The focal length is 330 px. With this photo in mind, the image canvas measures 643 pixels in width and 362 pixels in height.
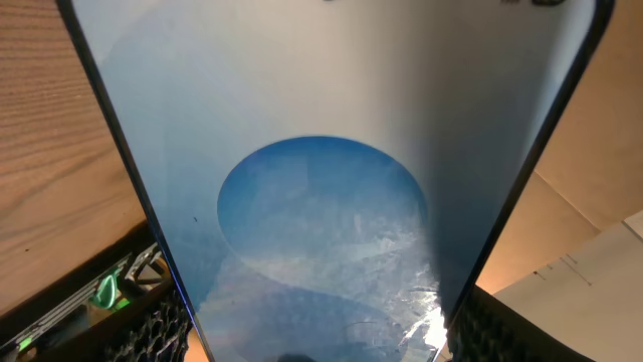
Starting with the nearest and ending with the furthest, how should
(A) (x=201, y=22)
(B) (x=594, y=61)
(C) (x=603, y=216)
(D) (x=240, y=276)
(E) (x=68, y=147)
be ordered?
(A) (x=201, y=22), (D) (x=240, y=276), (E) (x=68, y=147), (B) (x=594, y=61), (C) (x=603, y=216)

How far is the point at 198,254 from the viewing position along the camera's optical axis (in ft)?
0.246

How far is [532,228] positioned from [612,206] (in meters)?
0.177

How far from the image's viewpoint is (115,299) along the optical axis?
1.341ft

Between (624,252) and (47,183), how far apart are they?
3788 millimetres

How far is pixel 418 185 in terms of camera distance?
0.210 ft

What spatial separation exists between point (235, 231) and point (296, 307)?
0.028 meters

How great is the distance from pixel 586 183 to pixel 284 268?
3.176 feet

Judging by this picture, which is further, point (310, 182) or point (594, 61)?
point (594, 61)

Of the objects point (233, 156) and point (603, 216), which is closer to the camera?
point (233, 156)

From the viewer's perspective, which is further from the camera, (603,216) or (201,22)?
(603,216)

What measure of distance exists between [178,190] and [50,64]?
0.129 m

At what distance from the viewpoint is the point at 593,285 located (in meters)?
2.664

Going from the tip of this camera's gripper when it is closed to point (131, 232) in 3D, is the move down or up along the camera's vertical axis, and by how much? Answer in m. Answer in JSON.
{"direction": "down", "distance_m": 0.029}

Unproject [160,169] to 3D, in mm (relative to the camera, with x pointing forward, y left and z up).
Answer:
(64, 32, 2)

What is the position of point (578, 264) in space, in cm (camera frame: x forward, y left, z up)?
(295.1, -232.4, -76.1)

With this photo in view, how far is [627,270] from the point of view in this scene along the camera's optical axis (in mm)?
2547

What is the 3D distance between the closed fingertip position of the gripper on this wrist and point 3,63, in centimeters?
14.9

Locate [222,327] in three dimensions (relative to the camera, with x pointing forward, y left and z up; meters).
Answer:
(0.090, 0.028, -0.040)

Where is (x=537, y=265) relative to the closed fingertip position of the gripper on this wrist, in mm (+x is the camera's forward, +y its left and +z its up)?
(808, -596, -201)

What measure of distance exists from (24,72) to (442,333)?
0.605ft

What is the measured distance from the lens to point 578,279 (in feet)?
9.294

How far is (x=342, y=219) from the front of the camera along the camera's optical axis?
70mm

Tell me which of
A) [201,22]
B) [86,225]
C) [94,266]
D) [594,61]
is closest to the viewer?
[201,22]

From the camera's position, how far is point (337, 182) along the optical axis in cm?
6.5

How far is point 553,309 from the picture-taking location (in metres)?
2.716

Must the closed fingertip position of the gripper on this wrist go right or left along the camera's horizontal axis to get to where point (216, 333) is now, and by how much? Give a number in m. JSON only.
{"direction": "left", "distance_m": 0.030}
